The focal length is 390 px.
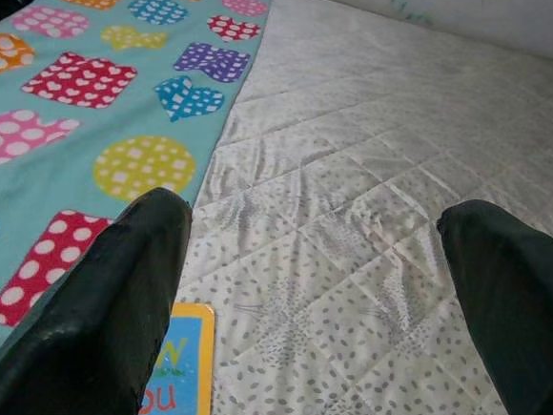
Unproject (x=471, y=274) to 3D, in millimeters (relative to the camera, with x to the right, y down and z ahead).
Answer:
(45, 15, 87)

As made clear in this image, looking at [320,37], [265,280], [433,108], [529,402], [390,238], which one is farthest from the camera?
[320,37]

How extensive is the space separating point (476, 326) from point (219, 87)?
2.266 ft

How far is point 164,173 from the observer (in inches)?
21.02

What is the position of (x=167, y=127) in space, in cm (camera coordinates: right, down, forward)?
(-17.0, -12.5, 60.1)

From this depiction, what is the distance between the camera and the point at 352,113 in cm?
75.7

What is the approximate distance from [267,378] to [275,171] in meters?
0.306

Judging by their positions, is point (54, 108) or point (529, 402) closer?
point (529, 402)

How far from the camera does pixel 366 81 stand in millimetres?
864

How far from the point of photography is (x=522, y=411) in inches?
2.80

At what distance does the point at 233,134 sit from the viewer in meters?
0.629

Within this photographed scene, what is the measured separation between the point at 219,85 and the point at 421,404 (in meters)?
0.595

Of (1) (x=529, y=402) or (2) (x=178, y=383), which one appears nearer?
(1) (x=529, y=402)

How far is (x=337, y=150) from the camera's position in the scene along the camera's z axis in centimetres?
66.2

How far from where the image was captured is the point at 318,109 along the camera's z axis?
74.1 cm

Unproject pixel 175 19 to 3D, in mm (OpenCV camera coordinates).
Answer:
(-225, -422, 856)

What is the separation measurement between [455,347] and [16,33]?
0.842 m

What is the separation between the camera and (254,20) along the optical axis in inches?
37.39

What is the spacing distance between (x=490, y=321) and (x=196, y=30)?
90.0cm

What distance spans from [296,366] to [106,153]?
37.7 centimetres

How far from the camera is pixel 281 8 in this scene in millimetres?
1055

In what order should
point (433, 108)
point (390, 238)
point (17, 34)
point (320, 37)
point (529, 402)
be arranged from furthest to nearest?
point (320, 37) > point (433, 108) > point (17, 34) > point (390, 238) > point (529, 402)

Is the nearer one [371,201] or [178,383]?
[178,383]
